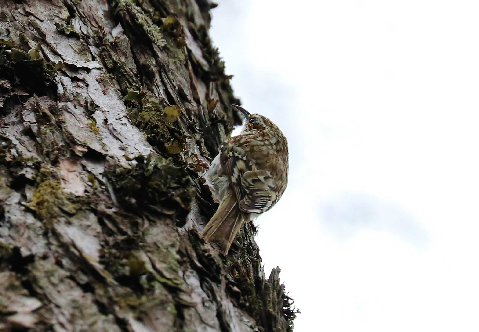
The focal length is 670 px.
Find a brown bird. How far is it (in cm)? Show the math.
Location: (246, 176)
Endpoints: (224, 254), (269, 120)
Size in the image = sqrt((269 - 224)**2 + (254 - 120)**2) = 141 px
Actual size ~ 10.5 cm
Depth = focal length * actual size / size in the image = 670 * 10.5 / 141 = 49.9 cm
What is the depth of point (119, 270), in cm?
30.5
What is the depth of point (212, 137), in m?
0.524
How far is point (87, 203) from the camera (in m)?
0.330
